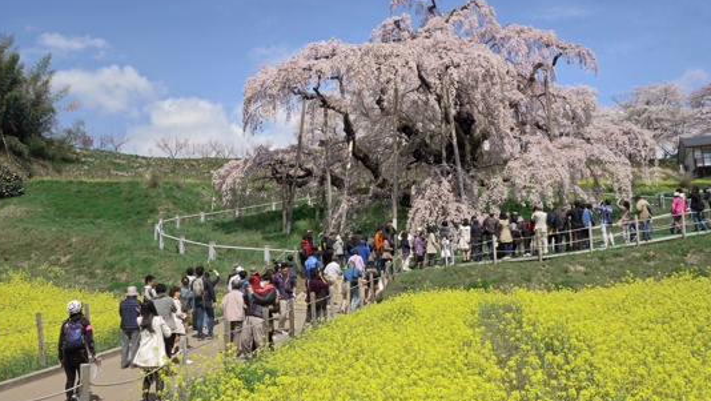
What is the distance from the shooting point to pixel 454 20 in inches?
1133

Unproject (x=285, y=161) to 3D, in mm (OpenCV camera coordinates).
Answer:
(-3246, -1790, 27623)

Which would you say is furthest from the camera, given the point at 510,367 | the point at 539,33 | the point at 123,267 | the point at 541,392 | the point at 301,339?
the point at 539,33

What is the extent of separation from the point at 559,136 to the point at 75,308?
81.9 ft

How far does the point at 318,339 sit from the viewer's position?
10.4m

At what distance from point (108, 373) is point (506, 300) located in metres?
8.07

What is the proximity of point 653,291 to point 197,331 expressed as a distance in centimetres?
1011

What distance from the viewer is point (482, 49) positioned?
2462cm

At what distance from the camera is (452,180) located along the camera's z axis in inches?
973

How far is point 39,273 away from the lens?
22866 mm

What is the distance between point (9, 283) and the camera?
21.8 m

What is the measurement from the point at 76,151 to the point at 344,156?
35.1m

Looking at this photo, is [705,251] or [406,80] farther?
[406,80]

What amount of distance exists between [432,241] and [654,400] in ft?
41.6

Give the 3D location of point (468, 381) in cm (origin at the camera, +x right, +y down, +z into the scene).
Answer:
(126, 203, 676)

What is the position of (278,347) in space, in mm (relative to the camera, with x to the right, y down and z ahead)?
(-1382, 2640, 10729)

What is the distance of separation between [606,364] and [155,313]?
20.0ft

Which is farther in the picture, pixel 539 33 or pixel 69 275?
pixel 539 33

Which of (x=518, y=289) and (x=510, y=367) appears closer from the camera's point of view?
(x=510, y=367)

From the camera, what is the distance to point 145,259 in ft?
74.6

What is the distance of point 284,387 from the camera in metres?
6.53

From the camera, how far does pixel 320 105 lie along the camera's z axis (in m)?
25.6

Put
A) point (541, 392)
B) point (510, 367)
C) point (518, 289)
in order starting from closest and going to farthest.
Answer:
point (541, 392), point (510, 367), point (518, 289)
